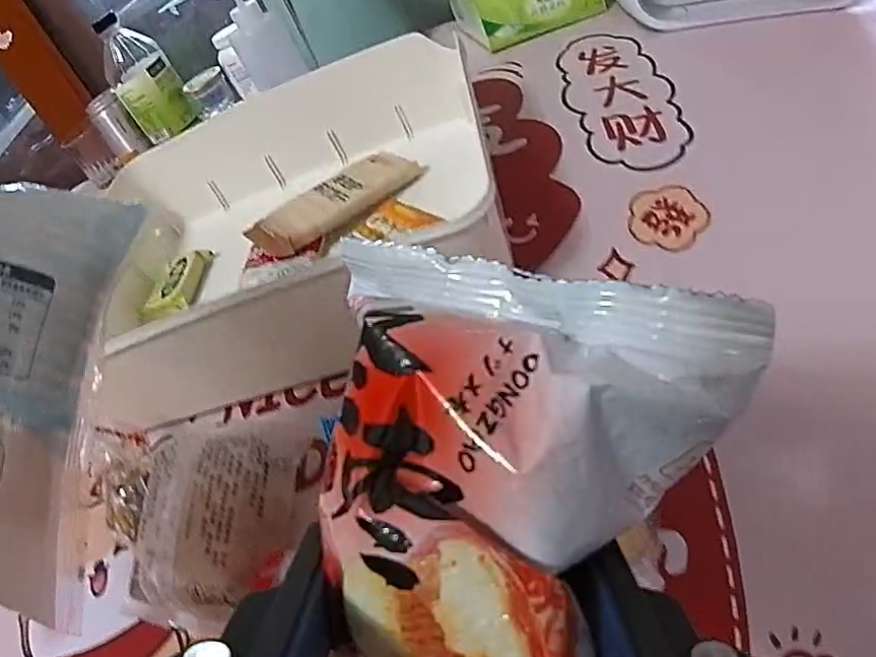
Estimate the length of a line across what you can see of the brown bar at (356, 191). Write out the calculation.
Actual size ≈ 12.6 cm
Opposite edges: (261, 248), (411, 159)
Size in the image = √((411 − 261)² + (248 − 159)²) = 174 px
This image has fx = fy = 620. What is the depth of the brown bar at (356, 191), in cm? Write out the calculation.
Distance from the camera = focal length × actual size ÷ size in the image = 620 × 12.6 ÷ 174 = 44.9 cm
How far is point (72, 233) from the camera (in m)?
0.145
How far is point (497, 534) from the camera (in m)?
0.090
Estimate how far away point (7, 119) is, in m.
1.435
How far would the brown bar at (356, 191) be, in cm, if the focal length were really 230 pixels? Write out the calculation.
Distance from the camera = focal length × actual size ÷ size in the image = 230 × 12.6 ÷ 174 = 16.7 cm
